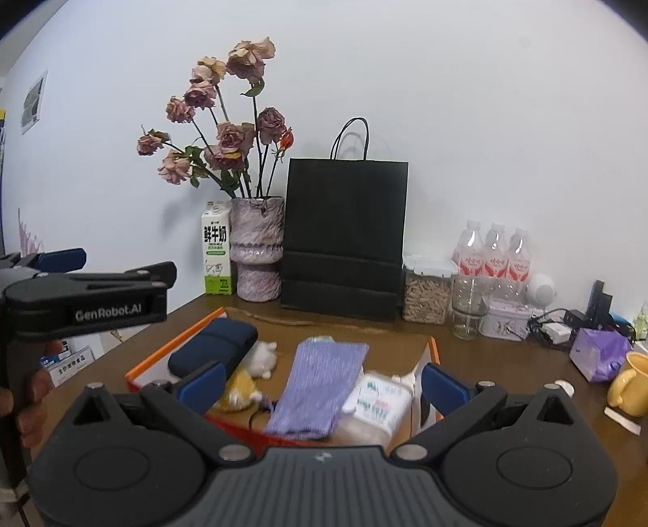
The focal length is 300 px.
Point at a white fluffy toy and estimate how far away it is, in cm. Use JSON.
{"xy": [259, 361], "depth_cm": 41.0}
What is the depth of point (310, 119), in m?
0.658
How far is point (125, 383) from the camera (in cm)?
37.3
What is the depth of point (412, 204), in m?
0.666
